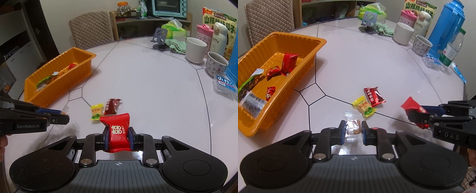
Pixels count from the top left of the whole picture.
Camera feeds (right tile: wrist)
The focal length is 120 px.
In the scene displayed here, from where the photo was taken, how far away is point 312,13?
3.337 ft

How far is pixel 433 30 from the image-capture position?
0.426 meters

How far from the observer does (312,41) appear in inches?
10.43

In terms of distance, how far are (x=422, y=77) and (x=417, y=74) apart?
0.024 m

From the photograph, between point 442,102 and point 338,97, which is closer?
point 338,97

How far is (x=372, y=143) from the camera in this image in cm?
9.9

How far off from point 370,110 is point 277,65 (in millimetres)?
285

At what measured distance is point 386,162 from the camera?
0.185 ft

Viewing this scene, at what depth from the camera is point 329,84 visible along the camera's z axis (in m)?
0.272

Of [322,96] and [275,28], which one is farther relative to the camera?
[275,28]

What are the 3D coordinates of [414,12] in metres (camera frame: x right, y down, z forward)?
(0.338, -0.484, 0.488)

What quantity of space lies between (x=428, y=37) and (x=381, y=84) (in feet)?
1.674

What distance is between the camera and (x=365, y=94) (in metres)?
0.273

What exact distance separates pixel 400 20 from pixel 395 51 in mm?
231

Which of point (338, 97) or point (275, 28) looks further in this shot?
point (275, 28)

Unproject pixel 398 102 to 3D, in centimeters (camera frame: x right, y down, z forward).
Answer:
(10.2, 1.5, 27.7)

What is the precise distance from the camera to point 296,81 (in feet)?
0.798
